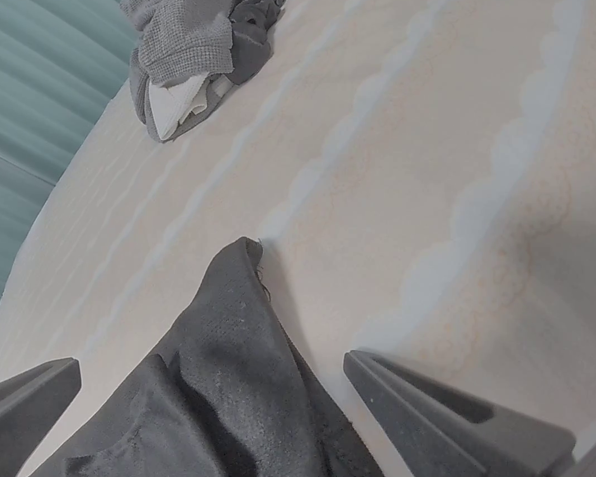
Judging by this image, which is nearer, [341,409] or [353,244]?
[341,409]

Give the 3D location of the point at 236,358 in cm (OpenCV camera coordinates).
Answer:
(-2.2, 4.9, 11.2)

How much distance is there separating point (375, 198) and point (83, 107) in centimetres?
155.4

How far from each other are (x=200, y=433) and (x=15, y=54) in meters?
1.631

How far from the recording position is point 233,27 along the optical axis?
21.1 centimetres

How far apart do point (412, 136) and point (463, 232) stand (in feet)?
0.159

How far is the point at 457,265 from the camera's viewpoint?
9.7cm

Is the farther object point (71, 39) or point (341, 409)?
point (71, 39)

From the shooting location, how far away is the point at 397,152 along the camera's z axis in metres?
0.126

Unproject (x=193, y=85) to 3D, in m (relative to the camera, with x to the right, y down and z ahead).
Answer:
(-0.082, -0.130, 0.214)

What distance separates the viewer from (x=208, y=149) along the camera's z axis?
22.1 cm

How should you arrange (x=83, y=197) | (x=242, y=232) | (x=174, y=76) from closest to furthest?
(x=242, y=232)
(x=174, y=76)
(x=83, y=197)

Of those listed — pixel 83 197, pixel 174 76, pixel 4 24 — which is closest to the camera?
pixel 174 76

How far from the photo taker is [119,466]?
0.370 ft

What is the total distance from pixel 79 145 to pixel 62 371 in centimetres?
160.3

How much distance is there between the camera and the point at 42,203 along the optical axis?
120.8 cm

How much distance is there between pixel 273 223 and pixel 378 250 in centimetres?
5.7

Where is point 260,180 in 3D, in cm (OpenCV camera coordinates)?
(-2.1, -3.4, 17.0)

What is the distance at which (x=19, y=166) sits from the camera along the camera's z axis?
1.025 meters

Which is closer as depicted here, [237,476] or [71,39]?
[237,476]

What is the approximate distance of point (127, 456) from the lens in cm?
11.4

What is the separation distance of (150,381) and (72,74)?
152.8 cm

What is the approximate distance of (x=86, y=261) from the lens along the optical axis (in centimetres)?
29.3
